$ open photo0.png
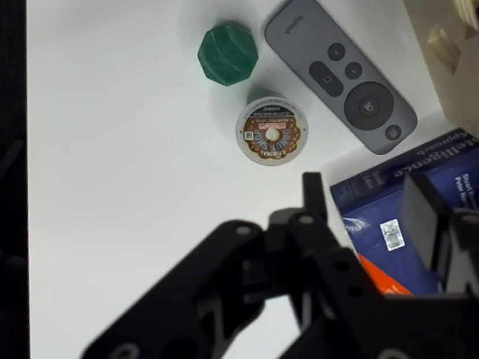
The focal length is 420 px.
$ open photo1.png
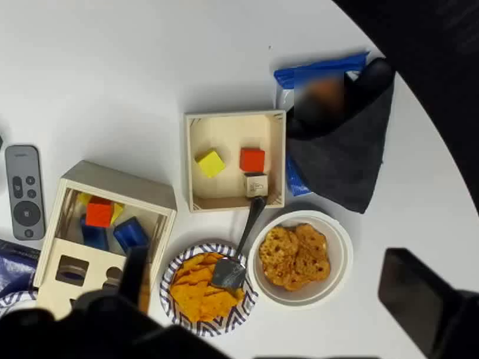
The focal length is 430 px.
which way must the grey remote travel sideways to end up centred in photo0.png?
left

